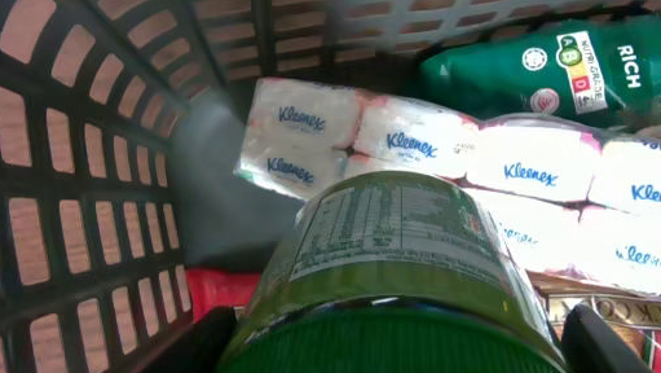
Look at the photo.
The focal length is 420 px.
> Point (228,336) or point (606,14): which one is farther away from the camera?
point (606,14)
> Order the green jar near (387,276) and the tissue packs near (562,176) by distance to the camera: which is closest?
the green jar
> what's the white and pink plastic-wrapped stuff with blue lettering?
It's a bundle of Kleenex tissue packs.
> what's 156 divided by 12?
156 divided by 12 is 13.
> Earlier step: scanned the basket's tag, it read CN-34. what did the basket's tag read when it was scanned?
CN-34
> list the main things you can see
basket, tissue packs, jar, green pouch, red item, gripper
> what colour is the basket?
The basket is black.
